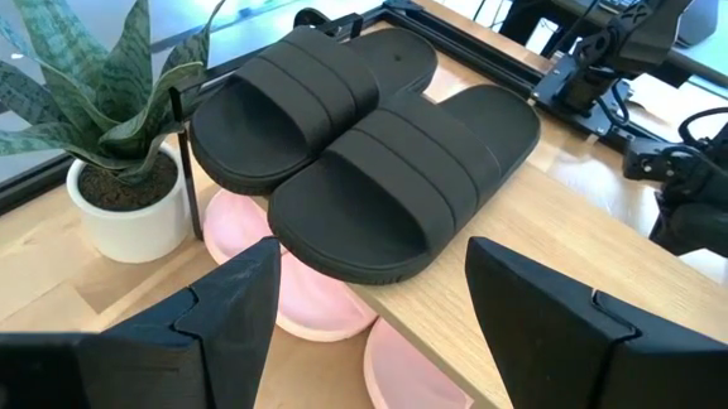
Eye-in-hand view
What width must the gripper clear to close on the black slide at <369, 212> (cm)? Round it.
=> I'd say 9 centimeters.
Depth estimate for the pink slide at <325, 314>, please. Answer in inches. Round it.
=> About 15 inches.
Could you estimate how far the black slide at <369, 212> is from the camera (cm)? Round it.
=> Somewhere near 25 centimeters.
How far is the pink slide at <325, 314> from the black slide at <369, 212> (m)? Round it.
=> Close to 0.16 meters.
